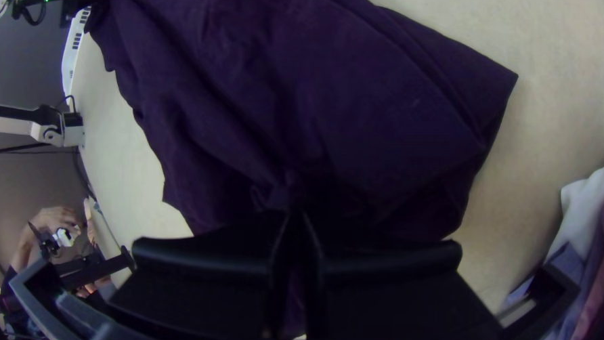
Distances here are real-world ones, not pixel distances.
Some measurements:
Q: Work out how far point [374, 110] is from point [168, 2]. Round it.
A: Just about 20 centimetres.
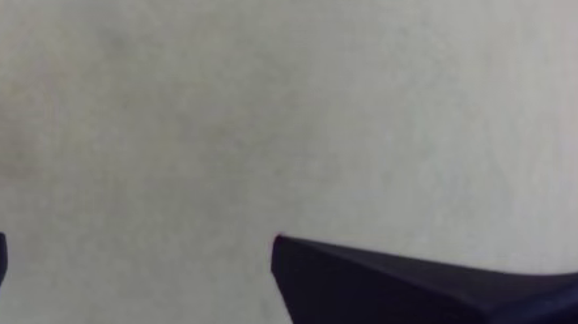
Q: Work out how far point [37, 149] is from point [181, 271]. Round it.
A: Just about 7 centimetres.
